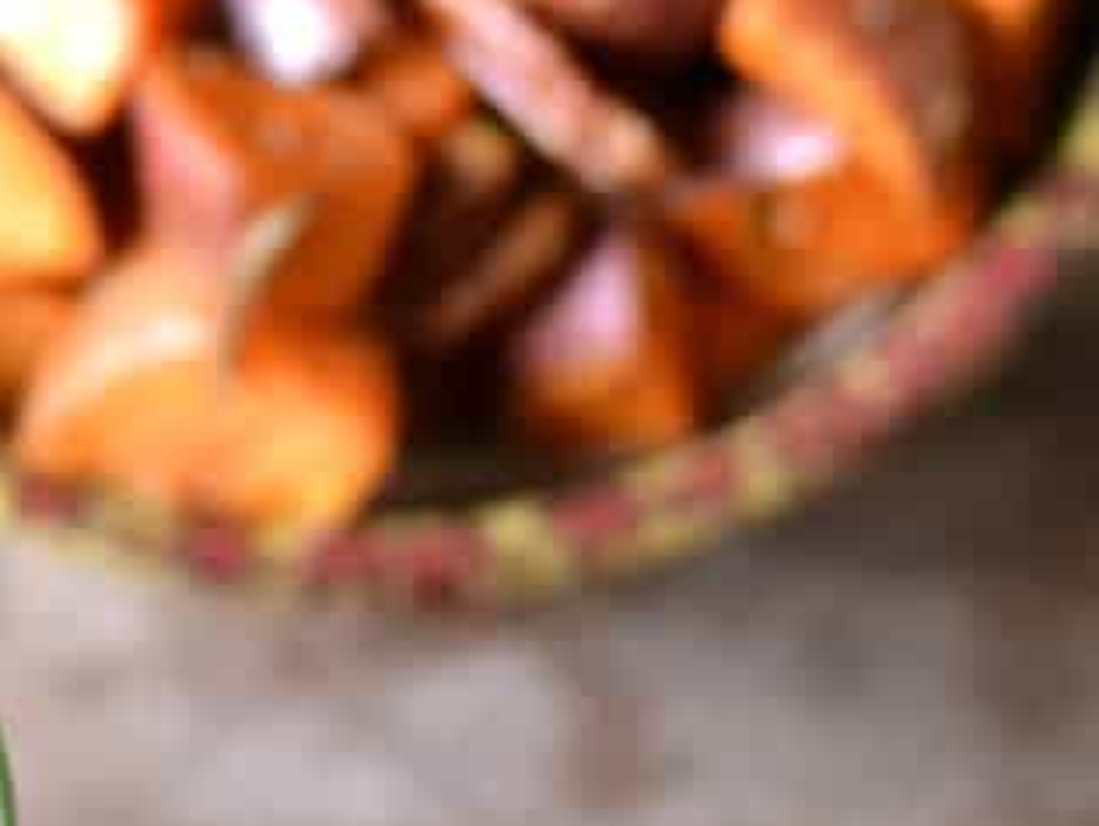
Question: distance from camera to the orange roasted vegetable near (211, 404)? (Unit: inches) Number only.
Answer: 21.2

